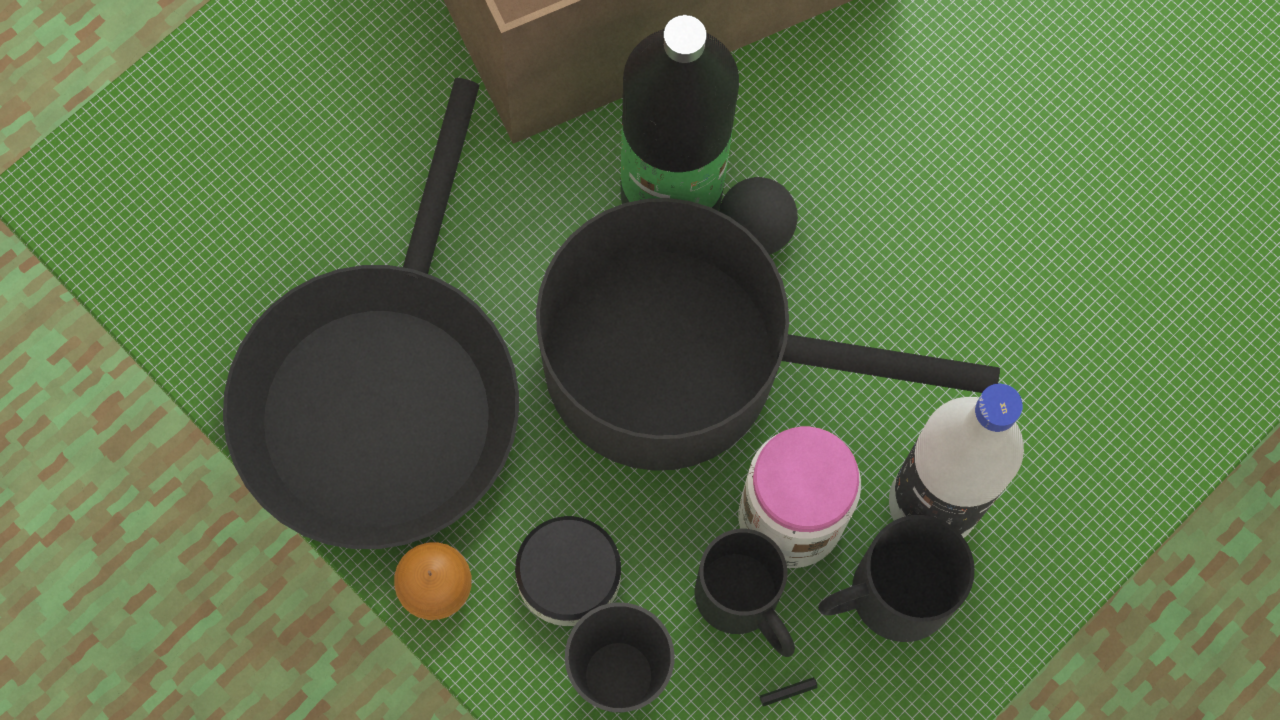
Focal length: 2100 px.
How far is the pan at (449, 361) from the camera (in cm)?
176.8
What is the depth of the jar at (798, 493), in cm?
161.8
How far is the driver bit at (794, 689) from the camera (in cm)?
170.2
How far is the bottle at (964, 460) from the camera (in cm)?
153.3
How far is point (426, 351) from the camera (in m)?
1.761
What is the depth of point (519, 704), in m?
1.681
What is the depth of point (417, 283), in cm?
174.4
